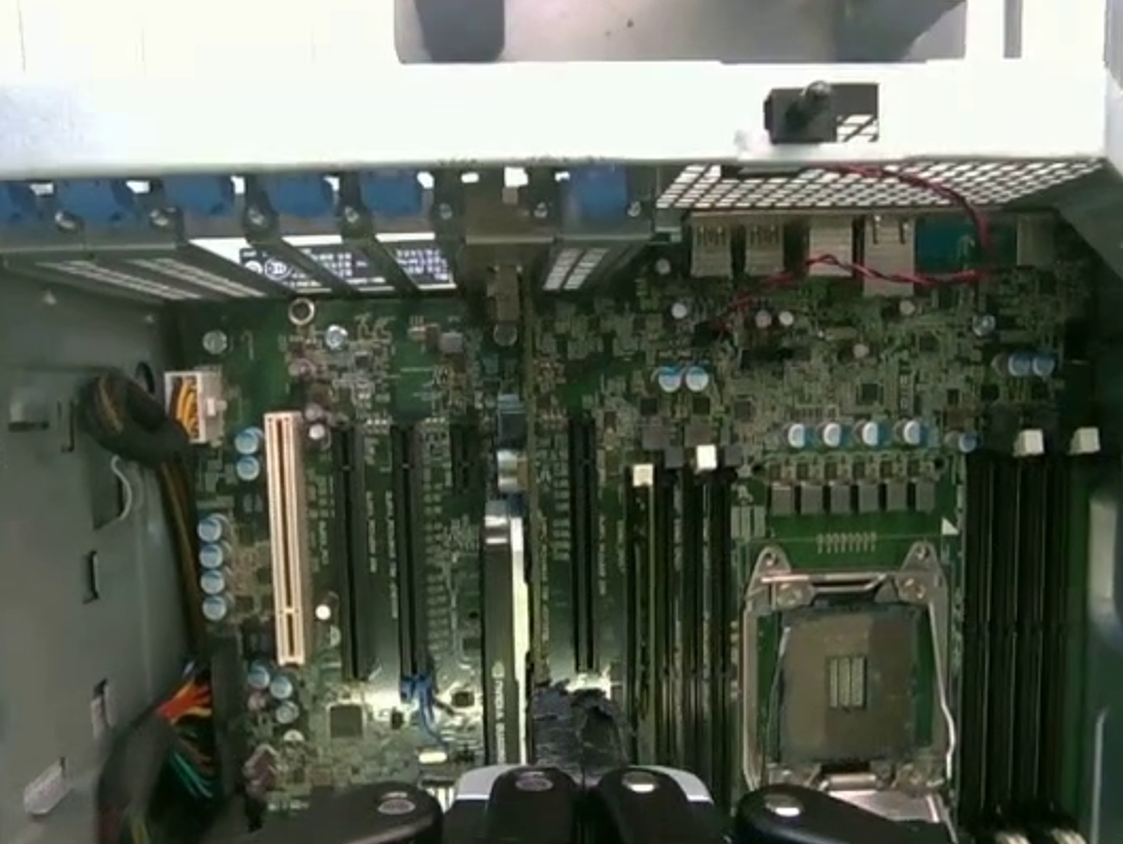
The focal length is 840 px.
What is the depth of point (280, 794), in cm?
30.0
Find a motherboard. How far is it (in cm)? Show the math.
Location: (672, 493)
Endpoints: (202, 532), (1068, 521)
Apparent size = √((1068 − 202)² + (532 − 521)²) = 866 px
Actual size ≈ 30.8 cm
Depth = focal length × actual size / apparent size = 840 × 30.8 / 866 = 29.9 cm
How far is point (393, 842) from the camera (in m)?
0.094
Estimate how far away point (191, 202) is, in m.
0.168
